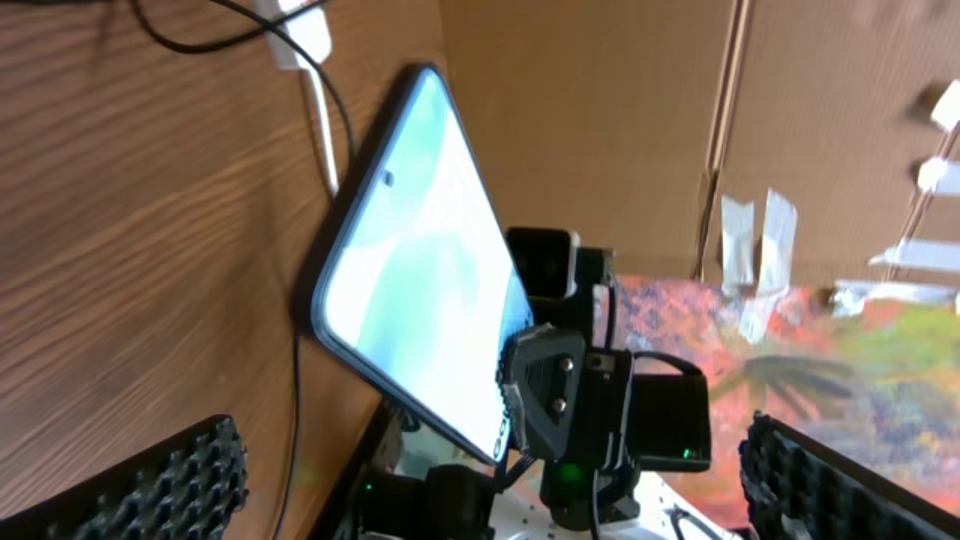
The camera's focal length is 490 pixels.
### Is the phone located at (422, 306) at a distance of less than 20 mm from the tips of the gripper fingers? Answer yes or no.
No.

